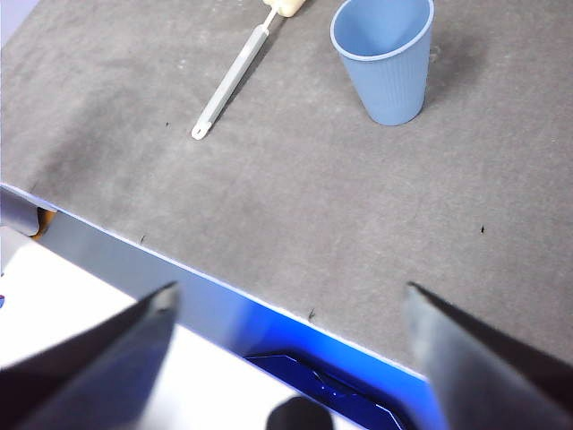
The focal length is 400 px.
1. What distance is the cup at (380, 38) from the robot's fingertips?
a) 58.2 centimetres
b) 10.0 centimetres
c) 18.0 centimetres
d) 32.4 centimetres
d) 32.4 centimetres
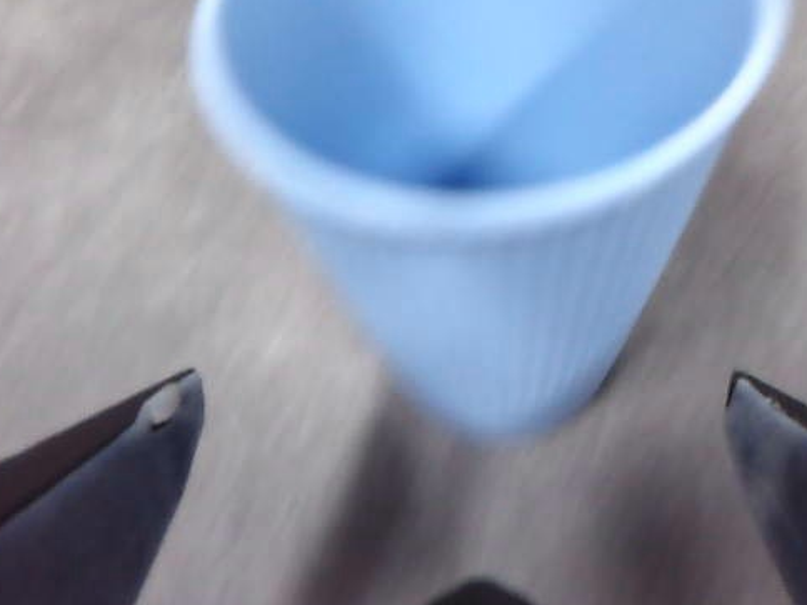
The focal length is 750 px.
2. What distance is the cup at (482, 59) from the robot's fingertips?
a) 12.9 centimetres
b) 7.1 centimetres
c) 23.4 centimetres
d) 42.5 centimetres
b) 7.1 centimetres
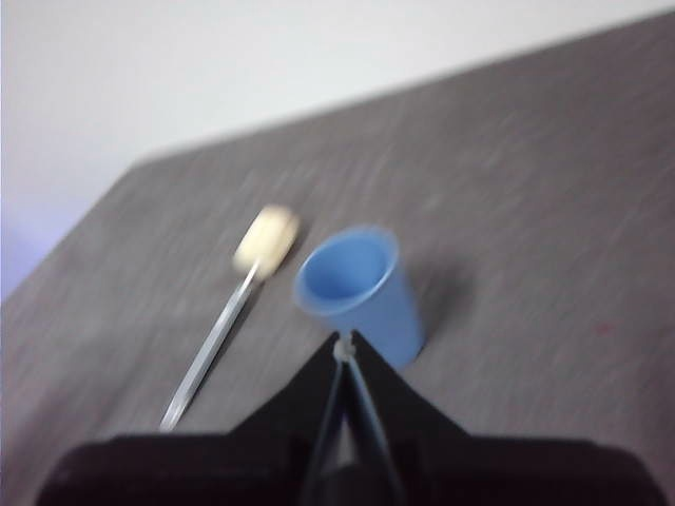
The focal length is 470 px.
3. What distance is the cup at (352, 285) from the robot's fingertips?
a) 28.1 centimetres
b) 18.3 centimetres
a) 28.1 centimetres
